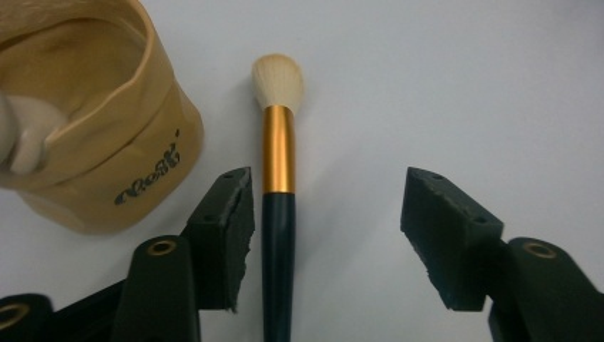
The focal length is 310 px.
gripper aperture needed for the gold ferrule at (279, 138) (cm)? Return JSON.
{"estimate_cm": 1.6}
